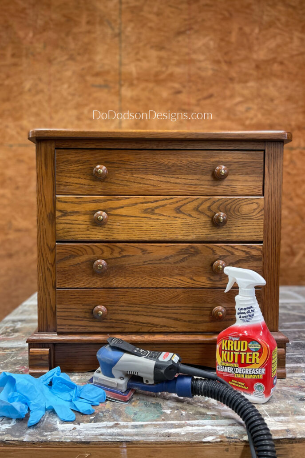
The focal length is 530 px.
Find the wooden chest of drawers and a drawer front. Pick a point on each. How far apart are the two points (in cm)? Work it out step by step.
Wooden chest of drawers: pixel (152, 239), depth ≈ 116.5 cm
Drawer front: pixel (160, 173), depth ≈ 115.8 cm
Gap across the image ≈ 14.7 cm
Depth gap = 116.5 − 115.8 = 0.7 cm
Distance = √(gap across the image² + depth gap²) = √(14.7² + 0.7²) = 14.7 cm
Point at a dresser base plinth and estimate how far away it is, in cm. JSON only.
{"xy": [91, 343], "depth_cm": 116.2}
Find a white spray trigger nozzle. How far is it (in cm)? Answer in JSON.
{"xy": [243, 278], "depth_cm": 108.0}
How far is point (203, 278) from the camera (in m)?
1.169
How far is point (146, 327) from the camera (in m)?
1.174
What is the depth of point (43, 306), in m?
1.166
